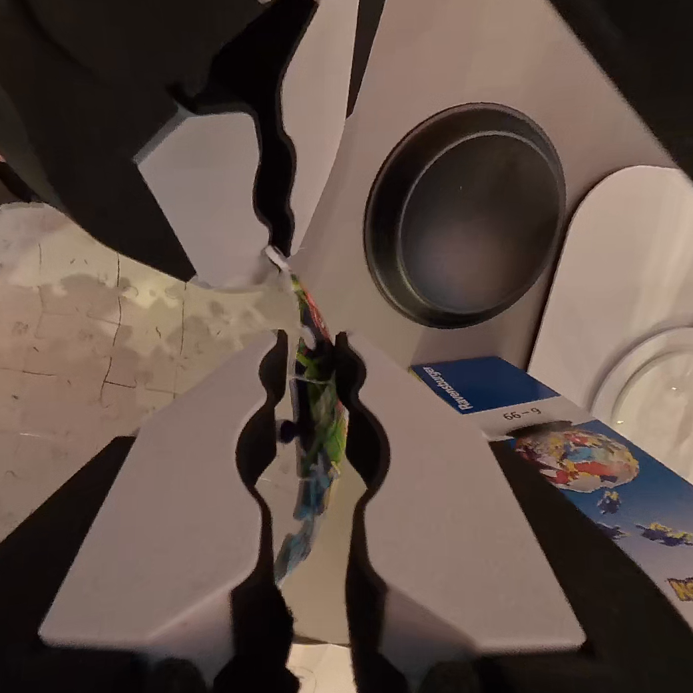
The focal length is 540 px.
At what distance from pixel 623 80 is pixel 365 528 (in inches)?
2.34

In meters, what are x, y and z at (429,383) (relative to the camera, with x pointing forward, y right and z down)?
(0.237, 0.035, 0.018)

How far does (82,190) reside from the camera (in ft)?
0.278

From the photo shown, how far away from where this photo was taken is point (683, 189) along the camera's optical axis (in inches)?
10.21

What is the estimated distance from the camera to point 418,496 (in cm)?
8.2

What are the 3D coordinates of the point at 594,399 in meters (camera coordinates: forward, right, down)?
(0.289, 0.128, 0.030)

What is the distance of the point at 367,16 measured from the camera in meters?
0.127

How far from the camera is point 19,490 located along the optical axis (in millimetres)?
156

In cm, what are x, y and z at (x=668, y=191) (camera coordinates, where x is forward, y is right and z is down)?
(25.7, 14.2, -6.7)

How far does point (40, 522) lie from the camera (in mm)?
73

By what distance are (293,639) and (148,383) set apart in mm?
196

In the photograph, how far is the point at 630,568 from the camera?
0.073 m

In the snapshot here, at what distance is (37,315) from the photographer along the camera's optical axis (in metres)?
0.173

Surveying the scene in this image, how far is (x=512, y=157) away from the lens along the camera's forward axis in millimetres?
221
